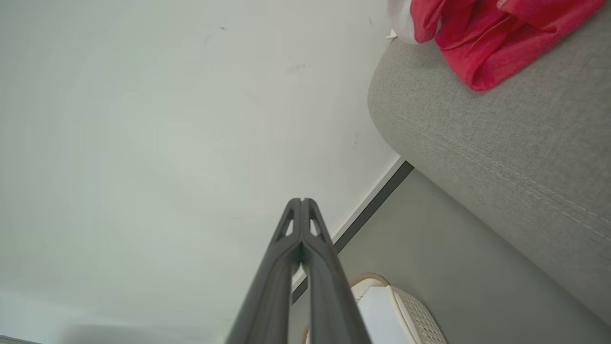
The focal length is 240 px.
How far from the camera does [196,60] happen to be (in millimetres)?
471

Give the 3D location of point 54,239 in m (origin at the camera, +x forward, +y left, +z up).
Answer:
(0.620, 0.703, -0.142)

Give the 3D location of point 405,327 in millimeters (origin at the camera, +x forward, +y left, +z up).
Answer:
(365, -165, -222)

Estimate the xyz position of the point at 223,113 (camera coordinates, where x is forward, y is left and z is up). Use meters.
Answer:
(0.529, 0.183, 0.175)

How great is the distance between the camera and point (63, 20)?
15.66 inches

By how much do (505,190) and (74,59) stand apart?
0.71 metres

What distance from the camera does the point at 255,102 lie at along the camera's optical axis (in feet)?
1.73

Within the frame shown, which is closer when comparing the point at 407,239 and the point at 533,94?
the point at 533,94

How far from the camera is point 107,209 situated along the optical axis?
0.60m

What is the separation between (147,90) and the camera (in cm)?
48.3

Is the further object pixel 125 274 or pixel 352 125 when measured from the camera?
pixel 125 274

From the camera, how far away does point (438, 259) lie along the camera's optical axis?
1.691 ft

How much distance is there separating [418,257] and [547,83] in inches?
19.37

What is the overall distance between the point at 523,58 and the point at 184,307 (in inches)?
41.08

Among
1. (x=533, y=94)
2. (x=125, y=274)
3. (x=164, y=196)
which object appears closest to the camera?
(x=533, y=94)

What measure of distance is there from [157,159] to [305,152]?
0.36 m

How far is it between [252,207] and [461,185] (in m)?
0.53

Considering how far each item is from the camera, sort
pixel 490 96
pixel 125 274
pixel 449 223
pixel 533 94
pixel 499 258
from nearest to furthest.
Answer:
1. pixel 533 94
2. pixel 490 96
3. pixel 499 258
4. pixel 449 223
5. pixel 125 274

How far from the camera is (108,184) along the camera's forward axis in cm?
56.9

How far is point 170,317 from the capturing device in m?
0.85

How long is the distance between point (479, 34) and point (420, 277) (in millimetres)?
502

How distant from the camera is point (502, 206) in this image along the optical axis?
188mm

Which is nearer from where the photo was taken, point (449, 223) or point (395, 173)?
point (449, 223)
